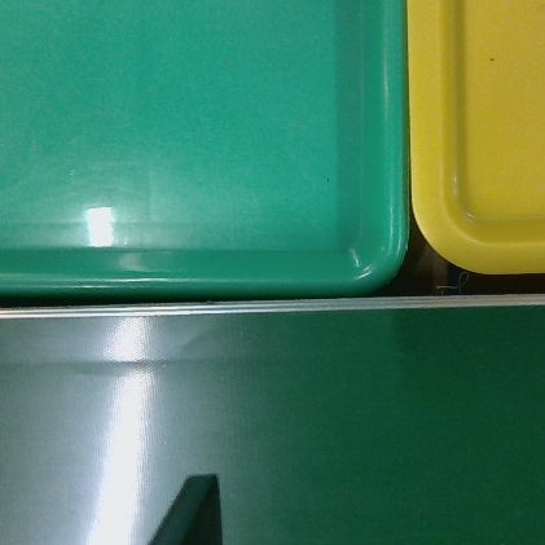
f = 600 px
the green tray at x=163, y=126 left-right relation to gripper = left
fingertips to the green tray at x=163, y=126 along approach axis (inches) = 5.8
